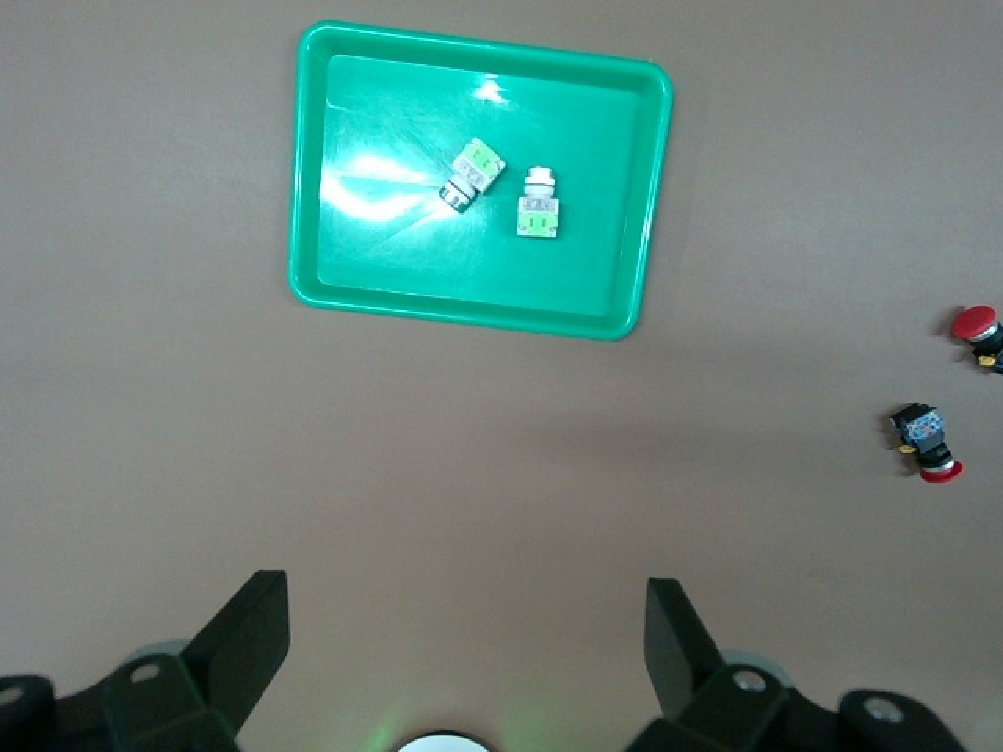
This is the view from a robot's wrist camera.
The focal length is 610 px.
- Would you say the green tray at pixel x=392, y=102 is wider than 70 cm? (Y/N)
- N
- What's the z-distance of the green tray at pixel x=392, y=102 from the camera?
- 56.6 cm
